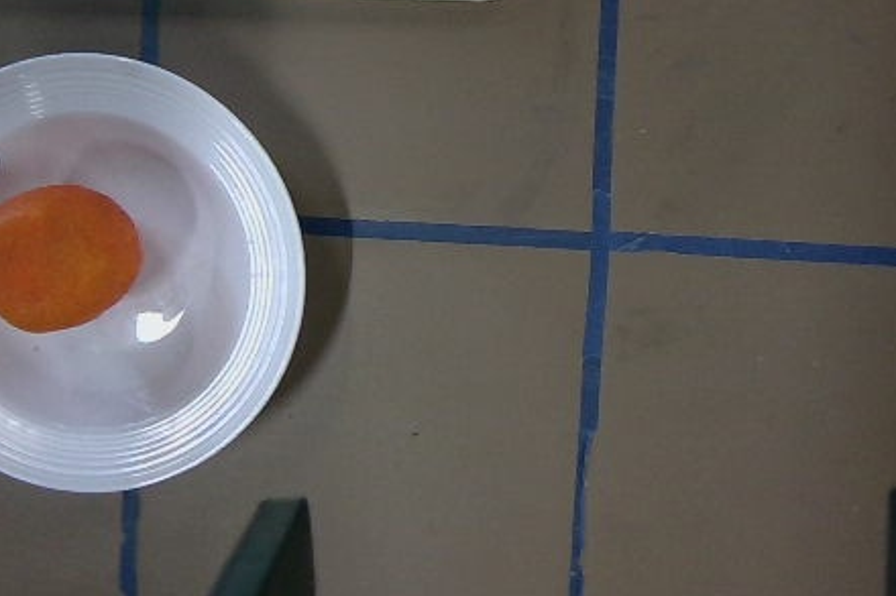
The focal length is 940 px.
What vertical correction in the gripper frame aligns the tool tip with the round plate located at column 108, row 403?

down by 3.7 inches

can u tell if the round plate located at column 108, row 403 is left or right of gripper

left

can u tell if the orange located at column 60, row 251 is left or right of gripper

left

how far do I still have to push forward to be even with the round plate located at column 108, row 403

13.1 inches

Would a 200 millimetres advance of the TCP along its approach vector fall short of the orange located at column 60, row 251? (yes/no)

yes

